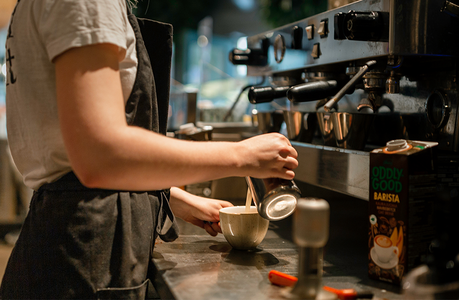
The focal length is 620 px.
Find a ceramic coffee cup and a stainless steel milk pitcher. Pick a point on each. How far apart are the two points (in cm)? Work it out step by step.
Ceramic coffee cup: at (243, 227), depth ≈ 118.9 cm
Stainless steel milk pitcher: at (274, 196), depth ≈ 109.1 cm
Offset in the image plane ≈ 8.4 cm
Depth offset = 118.9 - 109.1 = 9.8 cm
Distance = sqrt(offset in the image plane^2 + depth offset^2) = sqrt(8.4^2 + 9.8^2) = 12.9 cm
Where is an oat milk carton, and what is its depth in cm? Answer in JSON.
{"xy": [400, 207], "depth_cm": 99.5}
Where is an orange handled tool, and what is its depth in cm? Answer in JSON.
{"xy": [282, 278], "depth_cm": 100.3}
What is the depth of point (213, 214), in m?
1.32
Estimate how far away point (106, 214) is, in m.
1.07
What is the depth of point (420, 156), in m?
1.00
